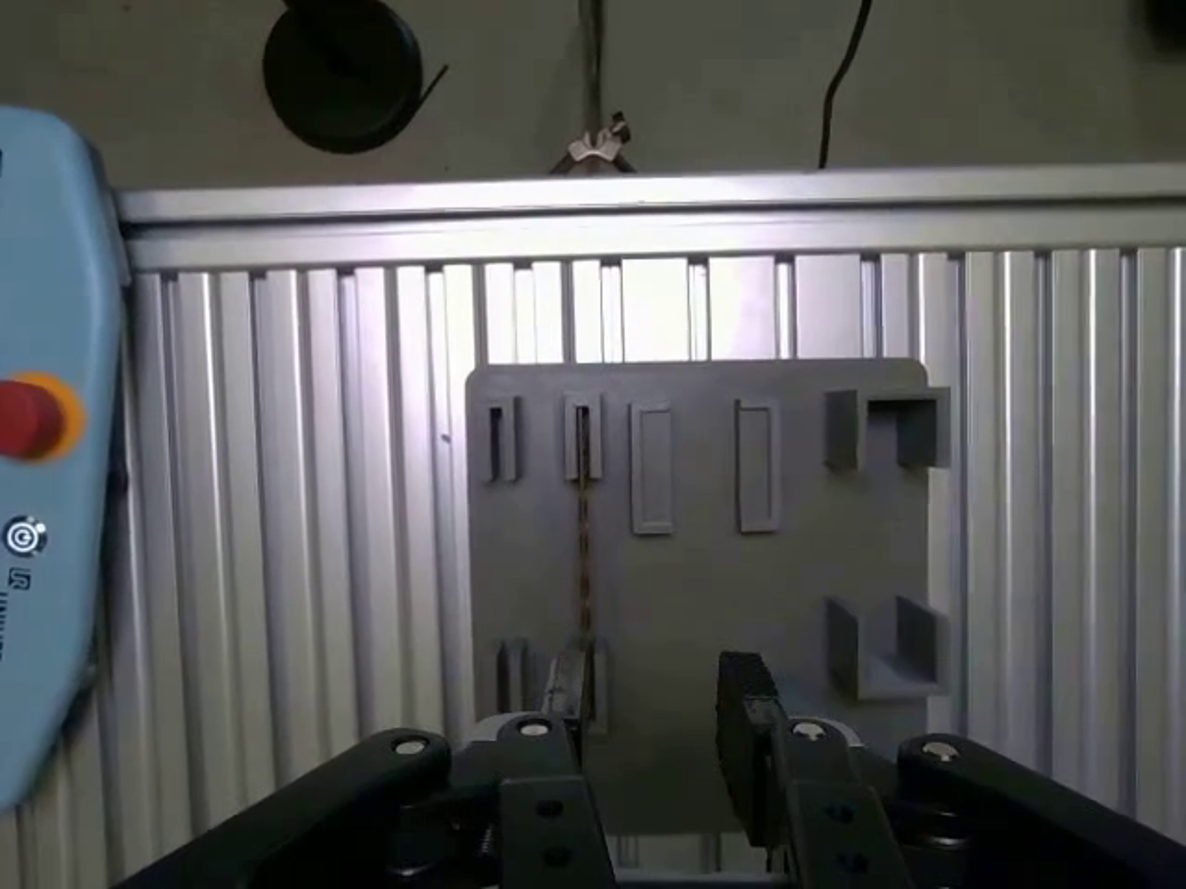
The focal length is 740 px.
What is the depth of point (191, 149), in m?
1.11
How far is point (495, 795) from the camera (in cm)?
10.3
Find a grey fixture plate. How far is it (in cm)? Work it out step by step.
Location: (755, 495)
Edge pixels: (706, 364), (715, 829)
Span in pixels = √((715 − 706)² + (829 − 364)²) = 465 px
Actual span ≈ 21.3 cm
Distance = focal length × actual span / span in pixels = 740 × 21.3 / 465 = 33.9 cm
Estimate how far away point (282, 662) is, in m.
0.33
